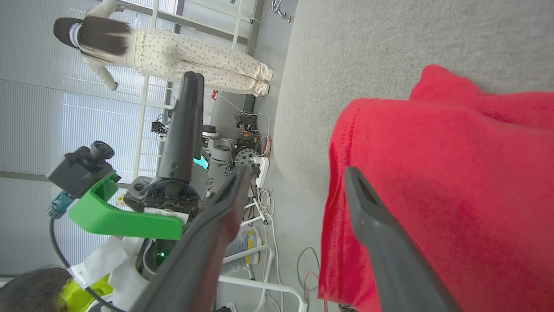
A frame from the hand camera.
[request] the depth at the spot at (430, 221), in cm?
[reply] 12.1 centimeters
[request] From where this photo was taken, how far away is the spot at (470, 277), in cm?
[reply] 10.8 centimeters
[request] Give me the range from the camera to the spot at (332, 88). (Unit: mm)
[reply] 263 millimeters
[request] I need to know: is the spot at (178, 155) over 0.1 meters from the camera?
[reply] yes
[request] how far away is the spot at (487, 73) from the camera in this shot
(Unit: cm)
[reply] 11.3 centimeters
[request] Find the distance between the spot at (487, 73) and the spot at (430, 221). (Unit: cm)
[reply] 8.2 centimeters
